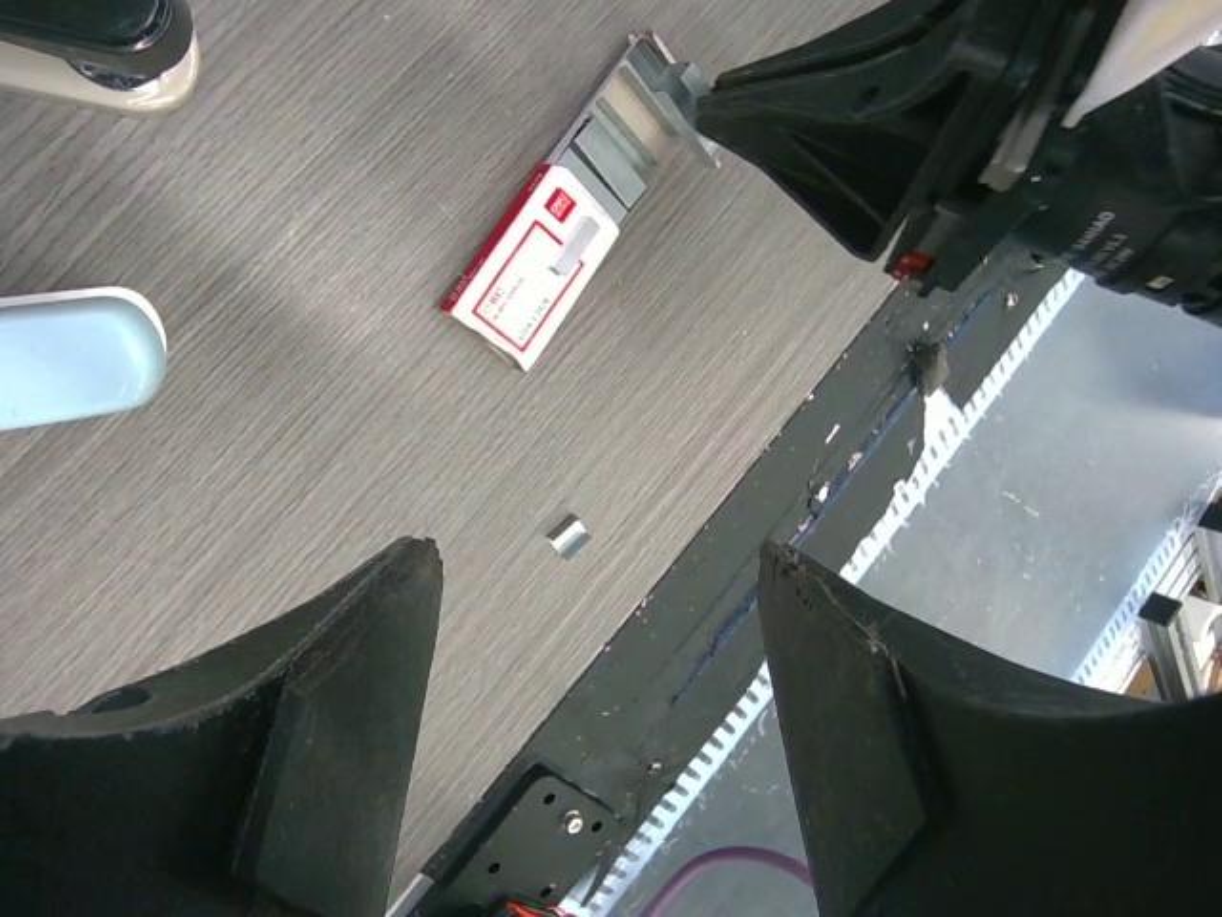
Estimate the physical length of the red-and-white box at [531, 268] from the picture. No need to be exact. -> About 7 cm.
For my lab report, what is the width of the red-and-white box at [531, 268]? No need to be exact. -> About 4 cm.
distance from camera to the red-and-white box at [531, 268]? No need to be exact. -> About 28 cm.
